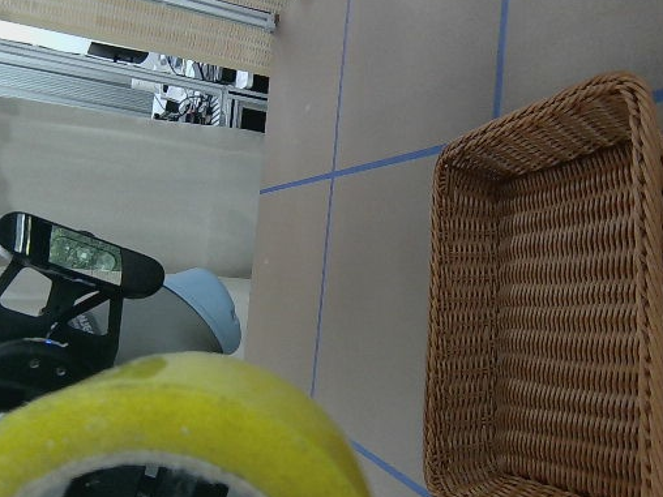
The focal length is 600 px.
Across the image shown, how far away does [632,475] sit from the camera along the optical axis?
457mm

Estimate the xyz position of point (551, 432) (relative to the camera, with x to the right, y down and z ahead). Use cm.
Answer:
(19.1, 16.0, 53.2)

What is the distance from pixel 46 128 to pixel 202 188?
17.90 inches

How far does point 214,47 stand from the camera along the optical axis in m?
1.76

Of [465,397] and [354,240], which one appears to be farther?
[354,240]

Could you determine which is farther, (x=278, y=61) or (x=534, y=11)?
(x=278, y=61)

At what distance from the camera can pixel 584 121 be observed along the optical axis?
19.14 inches

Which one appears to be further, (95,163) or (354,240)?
(95,163)

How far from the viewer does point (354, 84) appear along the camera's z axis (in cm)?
96.8

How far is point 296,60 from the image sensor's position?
1.23 m

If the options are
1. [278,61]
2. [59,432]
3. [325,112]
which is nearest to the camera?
[59,432]

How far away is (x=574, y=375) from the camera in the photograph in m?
0.52

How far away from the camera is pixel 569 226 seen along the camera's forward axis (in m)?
0.53

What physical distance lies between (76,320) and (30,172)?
1436 mm

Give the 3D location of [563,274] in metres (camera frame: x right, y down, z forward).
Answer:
(0.202, 0.023, 0.537)

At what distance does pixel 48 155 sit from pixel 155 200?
1.004 ft

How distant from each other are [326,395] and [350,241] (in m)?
0.25

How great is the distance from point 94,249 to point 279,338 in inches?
34.01

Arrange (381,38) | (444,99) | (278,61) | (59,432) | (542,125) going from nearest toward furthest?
(59,432) → (542,125) → (444,99) → (381,38) → (278,61)

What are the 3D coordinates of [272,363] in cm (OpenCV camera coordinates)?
(-11.9, 23.0, 120.3)

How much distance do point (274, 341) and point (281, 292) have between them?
10.1cm

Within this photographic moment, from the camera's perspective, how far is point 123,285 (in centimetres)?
33.3

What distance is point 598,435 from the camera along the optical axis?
0.49 meters
